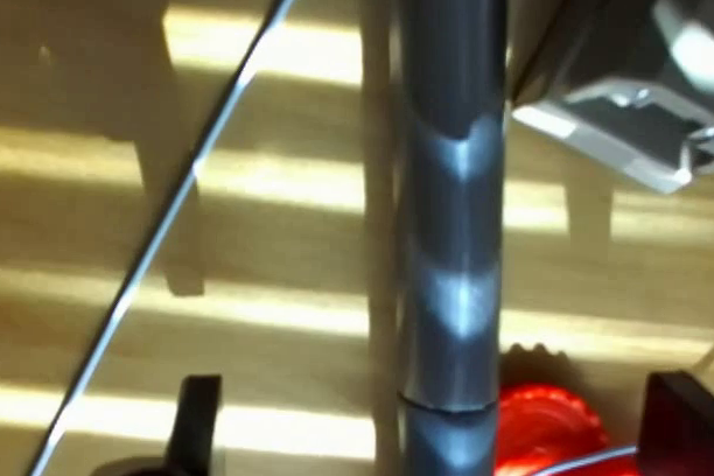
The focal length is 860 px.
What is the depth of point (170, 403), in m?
0.183
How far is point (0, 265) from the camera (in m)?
0.175
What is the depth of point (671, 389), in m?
0.151
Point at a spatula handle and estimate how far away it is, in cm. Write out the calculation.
Position in the image: (453, 229)
Endpoints: (403, 239), (501, 239)
Size in pixels = 501 - 403 = 98 px
Real size ≈ 1.7 cm
Depth = focal length · real size / size in pixels = 860 · 1.7 / 98 = 14.9 cm
